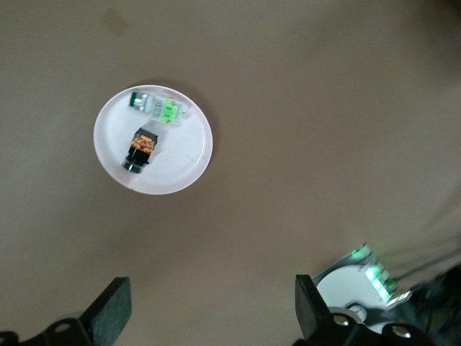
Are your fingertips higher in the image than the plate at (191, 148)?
no
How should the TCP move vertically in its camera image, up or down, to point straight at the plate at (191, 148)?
up
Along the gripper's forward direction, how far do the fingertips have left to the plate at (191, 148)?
0.321 m
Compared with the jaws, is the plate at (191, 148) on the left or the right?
left
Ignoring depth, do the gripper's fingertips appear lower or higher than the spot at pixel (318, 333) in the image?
higher
